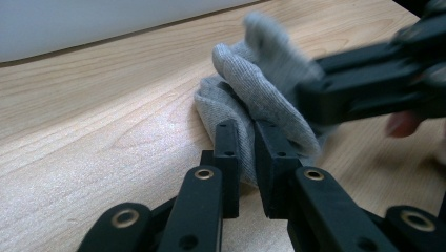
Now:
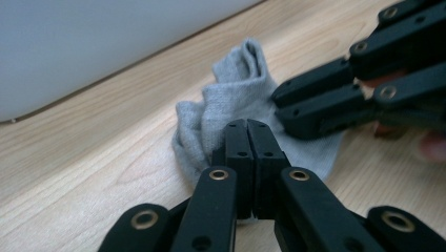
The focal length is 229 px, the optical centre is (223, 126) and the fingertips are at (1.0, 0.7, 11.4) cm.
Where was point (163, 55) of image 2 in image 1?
[165, 30]
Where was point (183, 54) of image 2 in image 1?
[185, 33]
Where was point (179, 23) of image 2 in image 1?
[186, 2]
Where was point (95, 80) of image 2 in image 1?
[92, 40]
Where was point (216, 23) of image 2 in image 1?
[218, 11]
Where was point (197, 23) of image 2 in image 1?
[202, 6]
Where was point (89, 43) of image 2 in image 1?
out of view
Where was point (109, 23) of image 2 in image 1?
out of view
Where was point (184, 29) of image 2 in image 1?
[190, 10]
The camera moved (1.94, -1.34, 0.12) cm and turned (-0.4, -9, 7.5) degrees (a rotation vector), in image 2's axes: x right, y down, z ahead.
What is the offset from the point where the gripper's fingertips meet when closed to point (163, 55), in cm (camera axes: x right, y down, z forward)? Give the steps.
In image 1: (165, 30)
Lens distortion: small
With the camera's turn undone = (165, 30) rotated by (0.4, 9, -7.5) degrees = (190, 37)
Shift in x = 190 - 163 = 27 px
Pixels from centre = 190 - 223 = -33 px
Depth = (focal length × move right - pixels from centre × move ahead) / shift = (229 × 1.94 - (-33) × 0.12) / 27 = (444.26 - (-3.96)) / 27 = 448.22 / 27 = 16.6 cm
Right of the camera = (x - centre x) × depth / focal length = (163 - 223) × 16.6 / 229 = -4.3 cm
Down from the camera = (y - centre y) × depth / focal length = (55 - 126) × 16.6 / 229 = -5.1 cm
Offset = (right, down, depth) - fingertips = (-4.3, -5.1, 16.6) - (1.0, 0.7, 11.4) = (-5.3, -5.8, 5.2) cm
If I closed now, would that point be between the fingertips? no
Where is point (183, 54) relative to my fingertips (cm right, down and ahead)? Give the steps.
In image 1: (185, 33)
Lens distortion: small
With the camera's turn undone = (185, 33) rotated by (0.4, 9, -7.5) degrees = (209, 36)
Shift in x = 209 - 183 = 26 px
Pixels from centre = 209 - 223 = -14 px
Depth = (focal length × move right - pixels from centre × move ahead) / shift = (229 × 1.94 - (-14) × 0.12) / 26 = (444.26 - (-1.68)) / 26 = 445.94 / 26 = 17.2 cm
Right of the camera = (x - centre x) × depth / focal length = (183 - 223) × 17.2 / 229 = -3.0 cm
Down from the camera = (y - centre y) × depth / focal length = (54 - 126) × 17.2 / 229 = -5.4 cm
Offset = (right, down, depth) - fingertips = (-3.0, -5.4, 17.2) - (1.0, 0.7, 11.4) = (-4.0, -6.1, 5.8) cm
If I closed now, would that point be between the fingertips? no
